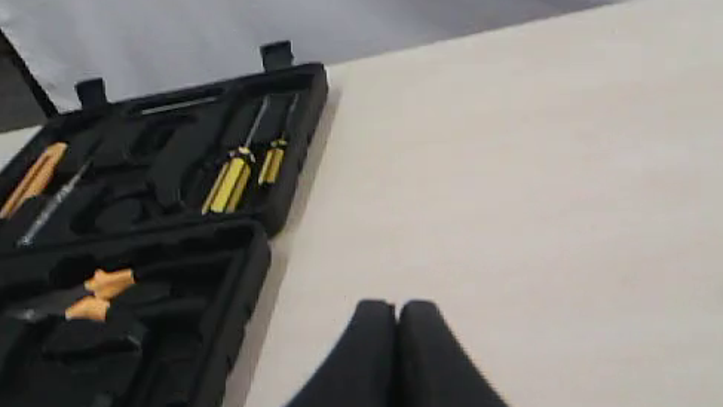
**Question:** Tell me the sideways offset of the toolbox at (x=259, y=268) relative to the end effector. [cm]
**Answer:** Roughly 7.1cm to the left for the toolbox at (x=259, y=268).

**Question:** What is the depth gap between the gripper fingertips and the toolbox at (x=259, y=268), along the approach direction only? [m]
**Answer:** 0.297m more.

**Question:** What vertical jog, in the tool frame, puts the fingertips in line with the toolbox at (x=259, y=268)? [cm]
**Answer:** The TCP, moving up or down in gripper coordinates to center on the toolbox at (x=259, y=268), needs to go 13.6cm down.

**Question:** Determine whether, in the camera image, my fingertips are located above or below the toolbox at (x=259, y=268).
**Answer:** In the camera image, the fingertips are below the toolbox at (x=259, y=268).

